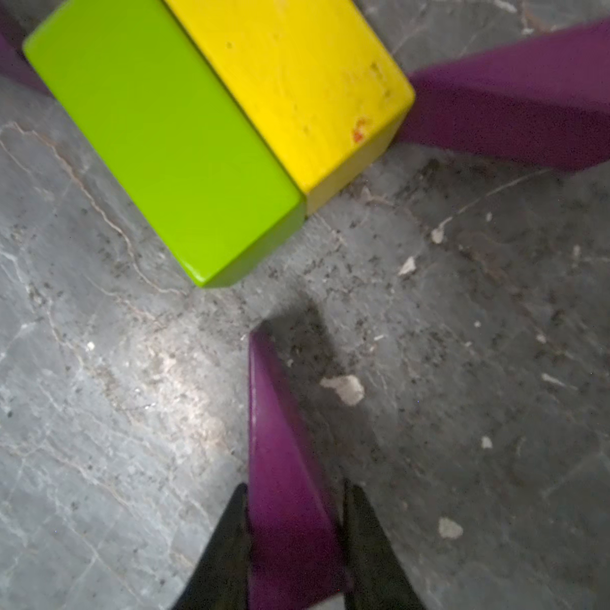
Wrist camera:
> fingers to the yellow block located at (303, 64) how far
~10.0 cm
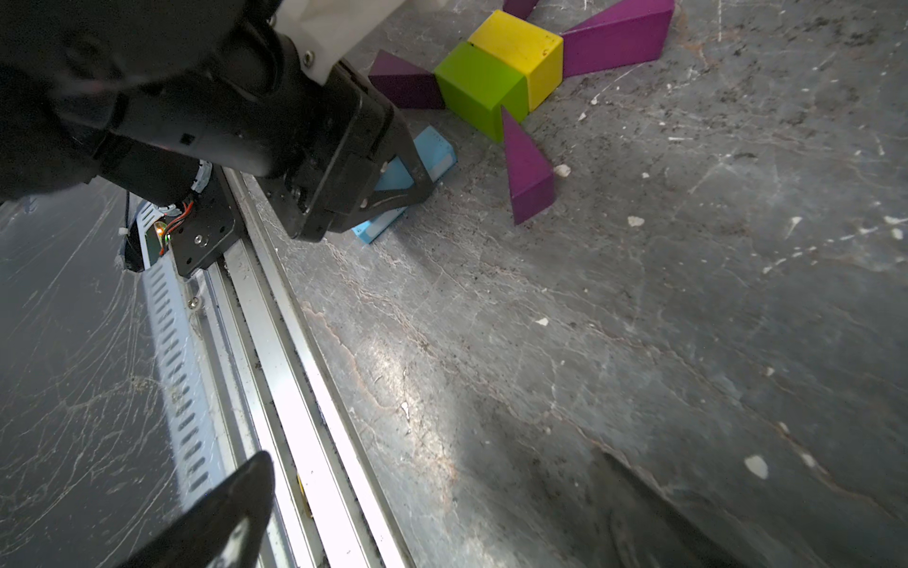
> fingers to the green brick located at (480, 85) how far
~20.0 cm
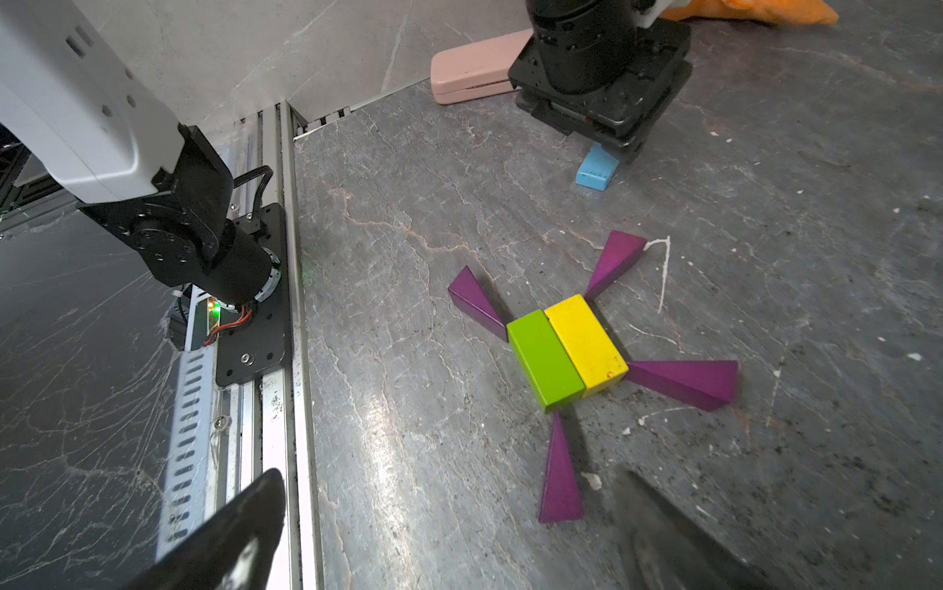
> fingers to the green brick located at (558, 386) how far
~14.1 cm
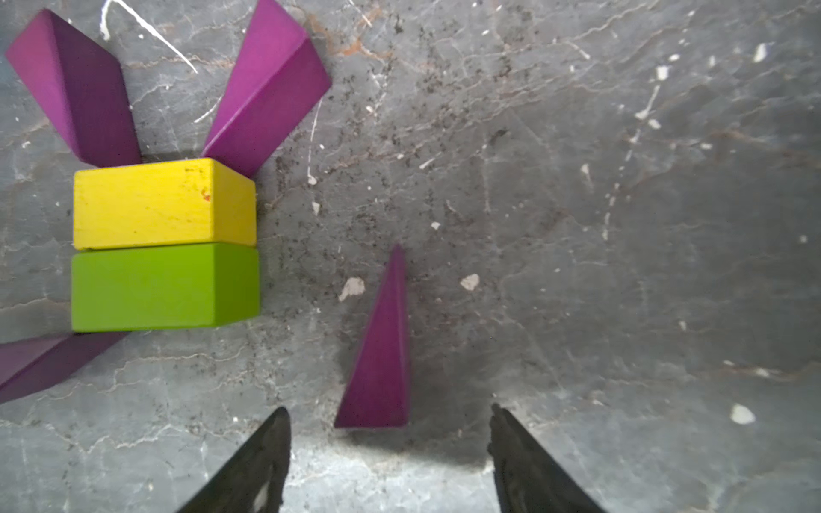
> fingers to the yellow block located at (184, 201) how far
~10.6 cm
